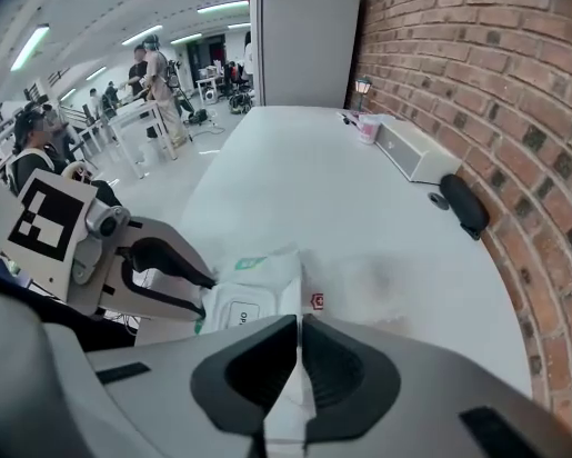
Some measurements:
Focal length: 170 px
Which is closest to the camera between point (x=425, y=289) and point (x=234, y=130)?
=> Point (x=425, y=289).
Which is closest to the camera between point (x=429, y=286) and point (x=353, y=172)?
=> Point (x=429, y=286).
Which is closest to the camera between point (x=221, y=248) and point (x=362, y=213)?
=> Point (x=221, y=248).
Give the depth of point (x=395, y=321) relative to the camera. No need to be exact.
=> Approximately 159 mm.
